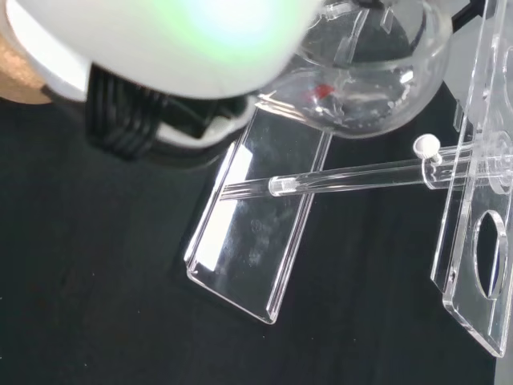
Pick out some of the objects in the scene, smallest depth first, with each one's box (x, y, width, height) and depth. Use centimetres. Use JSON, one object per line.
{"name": "brown cork ring", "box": [0, 1, 51, 103], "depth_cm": 23.6}
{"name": "white plastic screw", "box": [413, 134, 29, 30], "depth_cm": 26.8}
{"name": "clear glass tube", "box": [220, 146, 284, 55], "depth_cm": 28.3}
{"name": "clear acrylic stand", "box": [186, 0, 327, 357], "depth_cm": 36.7}

